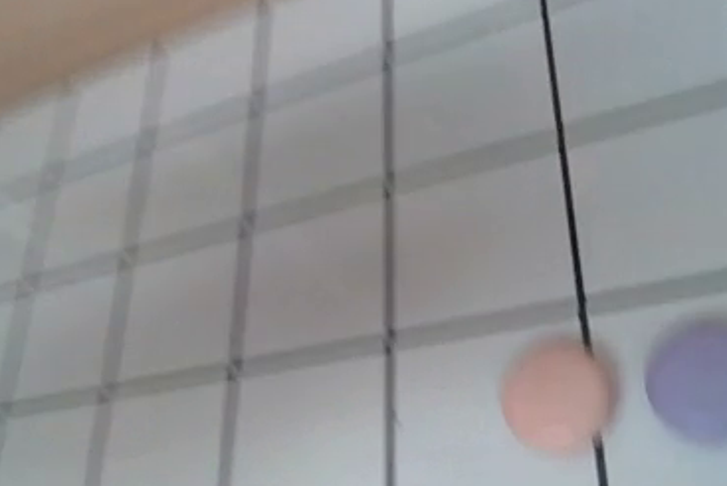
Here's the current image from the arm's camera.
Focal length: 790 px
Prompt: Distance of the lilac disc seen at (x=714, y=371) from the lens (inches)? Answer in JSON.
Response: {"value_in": 12.3}

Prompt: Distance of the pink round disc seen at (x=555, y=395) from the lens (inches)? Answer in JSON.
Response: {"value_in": 13.4}

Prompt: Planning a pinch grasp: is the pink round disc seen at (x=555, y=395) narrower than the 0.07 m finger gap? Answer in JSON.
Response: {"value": true}

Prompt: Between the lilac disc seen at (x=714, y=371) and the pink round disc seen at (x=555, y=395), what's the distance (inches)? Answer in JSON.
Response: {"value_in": 2.5}

